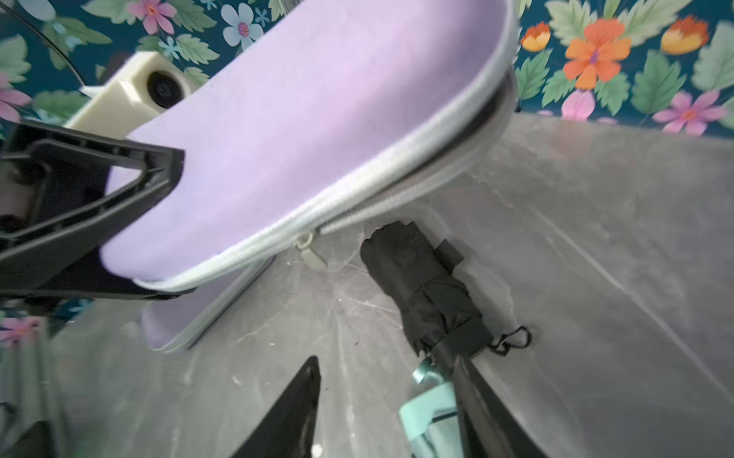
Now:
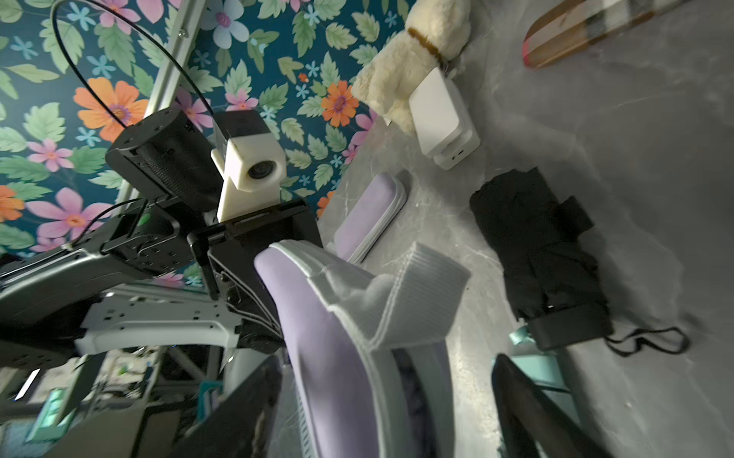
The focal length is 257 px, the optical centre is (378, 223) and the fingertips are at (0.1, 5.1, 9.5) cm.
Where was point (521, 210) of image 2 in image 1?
[409, 252]
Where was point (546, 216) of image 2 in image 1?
[429, 256]
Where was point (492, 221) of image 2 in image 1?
[387, 262]
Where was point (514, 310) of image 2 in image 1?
[415, 344]
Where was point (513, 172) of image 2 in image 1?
[397, 223]
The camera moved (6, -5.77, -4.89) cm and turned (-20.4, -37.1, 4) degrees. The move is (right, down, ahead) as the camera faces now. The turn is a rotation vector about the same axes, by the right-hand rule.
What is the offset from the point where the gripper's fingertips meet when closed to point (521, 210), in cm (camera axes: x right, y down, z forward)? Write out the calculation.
Same point in image 1: (409, 252)
Lens distortion: small
With the camera's turn undone = (409, 252) rotated by (20.4, 37.1, -4) degrees = (632, 137)
Disparity in x = 632 - 521 = 111 px
Pixels from centre = 632 - 378 = 254 px
Depth = (focal length × move right - pixels from centre × move ahead) / disparity = (257 × 6 - 254 × (-4.89)) / 111 = (1542 - (-1242.06)) / 111 = 2784.06 / 111 = 25.1 cm
Right of the camera ≈ 13.9 cm
Down from the camera ≈ -1.1 cm
Offset = (right, down, depth) - fingertips = (13.9, -1.1, 25.1) - (0.1, 5.1, 9.5) = (13.8, -6.2, 15.6) cm
Between the fingers? no
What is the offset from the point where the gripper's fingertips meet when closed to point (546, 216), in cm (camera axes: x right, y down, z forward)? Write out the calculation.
Same point in image 1: (429, 256)
Lens distortion: small
With the camera's turn undone = (429, 256) rotated by (20.4, 37.1, -4) degrees = (674, 139)
Disparity in x = 674 - 546 = 128 px
Pixels from centre = 674 - 378 = 296 px
Depth = (focal length × move right - pixels from centre × move ahead) / disparity = (257 × 6 - 296 × (-4.89)) / 128 = (1542 - (-1447.44)) / 128 = 2989.44 / 128 = 23.4 cm
Right of the camera = (x - centre x) × depth / focal length = (546 - 378) × 23.4 / 257 = 15.3 cm
Down from the camera = (y - centre y) × depth / focal length = (216 - 223) × 23.4 / 257 = -0.6 cm
Offset = (right, down, depth) - fingertips = (15.3, -0.6, 23.4) - (0.1, 5.1, 9.5) = (15.2, -5.7, 13.9) cm
Between the fingers? no
